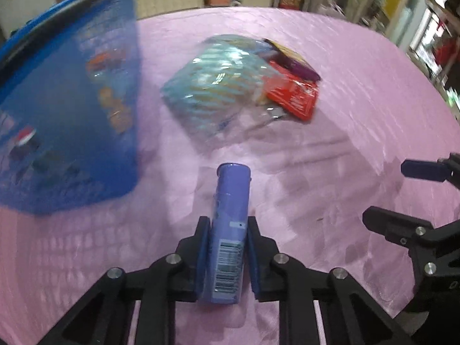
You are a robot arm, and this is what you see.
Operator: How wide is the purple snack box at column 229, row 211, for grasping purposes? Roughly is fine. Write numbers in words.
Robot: two centimetres
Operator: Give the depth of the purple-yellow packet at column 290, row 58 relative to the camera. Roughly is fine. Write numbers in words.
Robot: seventeen centimetres
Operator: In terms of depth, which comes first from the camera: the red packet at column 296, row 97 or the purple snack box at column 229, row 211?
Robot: the purple snack box
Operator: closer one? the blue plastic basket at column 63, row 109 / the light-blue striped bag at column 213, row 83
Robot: the blue plastic basket
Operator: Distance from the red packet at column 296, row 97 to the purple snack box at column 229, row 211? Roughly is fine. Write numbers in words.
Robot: twelve centimetres
